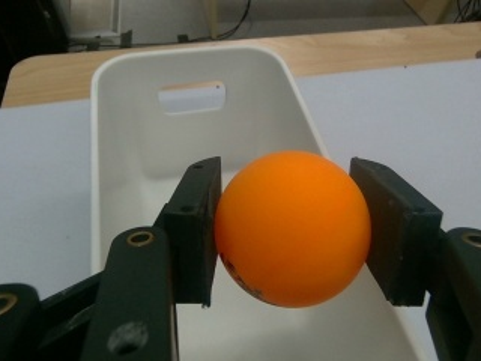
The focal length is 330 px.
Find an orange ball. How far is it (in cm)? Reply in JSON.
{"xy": [293, 227], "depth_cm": 7.9}
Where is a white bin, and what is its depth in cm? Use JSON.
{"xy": [131, 142], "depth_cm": 20.7}
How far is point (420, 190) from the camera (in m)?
0.255
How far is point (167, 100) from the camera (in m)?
0.295
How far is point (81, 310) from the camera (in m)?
0.068
